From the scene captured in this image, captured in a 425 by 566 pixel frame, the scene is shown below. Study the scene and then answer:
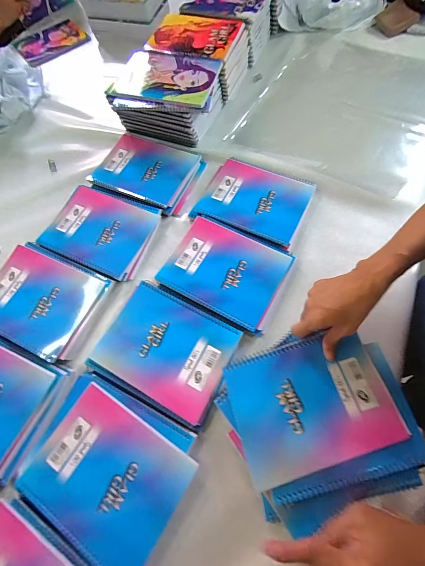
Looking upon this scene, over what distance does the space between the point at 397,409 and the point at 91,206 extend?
624mm

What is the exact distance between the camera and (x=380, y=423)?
357mm

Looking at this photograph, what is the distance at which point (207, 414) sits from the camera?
44.3cm

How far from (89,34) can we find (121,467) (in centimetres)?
116.2

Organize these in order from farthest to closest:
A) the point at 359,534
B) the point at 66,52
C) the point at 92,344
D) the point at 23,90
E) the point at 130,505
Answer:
the point at 66,52, the point at 23,90, the point at 92,344, the point at 130,505, the point at 359,534

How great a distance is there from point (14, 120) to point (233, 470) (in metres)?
0.931

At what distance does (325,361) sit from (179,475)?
0.248 meters

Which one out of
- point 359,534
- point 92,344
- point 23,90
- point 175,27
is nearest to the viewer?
point 359,534

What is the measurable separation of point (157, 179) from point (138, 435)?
470 mm

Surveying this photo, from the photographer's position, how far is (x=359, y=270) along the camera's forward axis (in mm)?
352

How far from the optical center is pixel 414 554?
25.3cm

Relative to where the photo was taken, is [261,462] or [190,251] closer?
[261,462]

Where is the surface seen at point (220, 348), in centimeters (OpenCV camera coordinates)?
(1.5, 9.9, 45.8)

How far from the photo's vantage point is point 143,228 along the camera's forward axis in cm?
56.6

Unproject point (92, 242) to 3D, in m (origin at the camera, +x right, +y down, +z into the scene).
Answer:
(-0.226, -0.081, 0.568)

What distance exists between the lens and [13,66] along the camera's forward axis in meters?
0.735

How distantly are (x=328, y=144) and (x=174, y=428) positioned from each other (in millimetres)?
642

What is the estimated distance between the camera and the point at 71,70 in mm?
858

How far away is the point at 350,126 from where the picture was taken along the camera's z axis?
2.124ft

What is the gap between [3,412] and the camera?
0.471 metres

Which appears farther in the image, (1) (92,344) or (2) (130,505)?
(1) (92,344)

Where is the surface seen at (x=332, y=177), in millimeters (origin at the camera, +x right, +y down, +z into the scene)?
(254, -224, 566)
